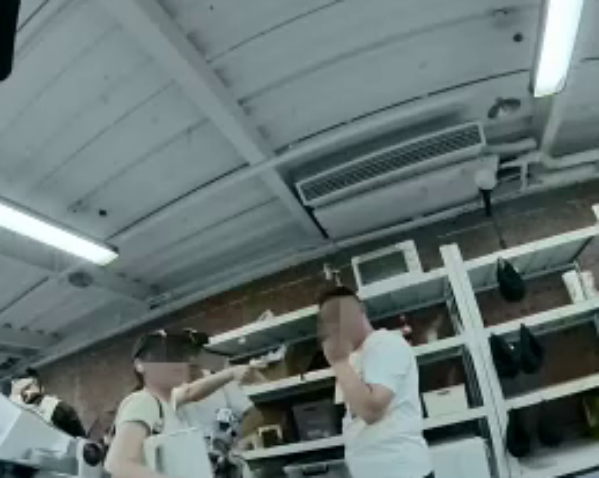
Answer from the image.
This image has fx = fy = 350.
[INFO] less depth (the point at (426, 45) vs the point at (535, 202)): point at (426, 45)
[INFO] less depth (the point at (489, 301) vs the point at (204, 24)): point at (204, 24)
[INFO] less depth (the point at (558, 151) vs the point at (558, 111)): point at (558, 111)
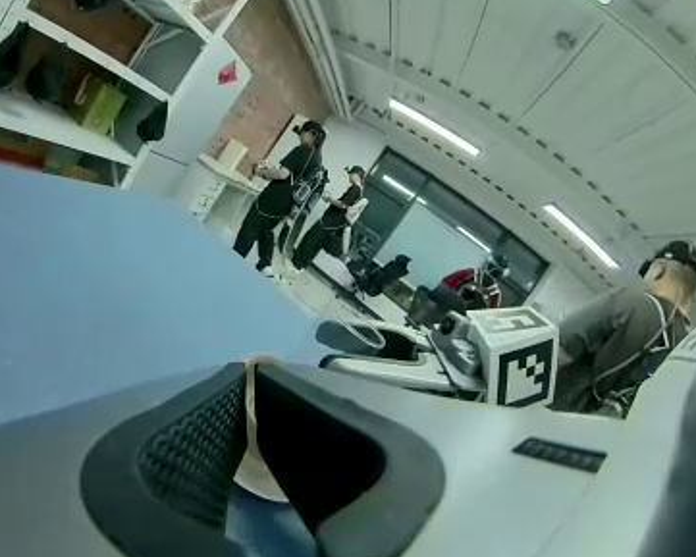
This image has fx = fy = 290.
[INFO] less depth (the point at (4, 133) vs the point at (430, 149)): point at (4, 133)
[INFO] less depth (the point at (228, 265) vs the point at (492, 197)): point at (228, 265)
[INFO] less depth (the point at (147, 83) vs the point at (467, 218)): point at (147, 83)
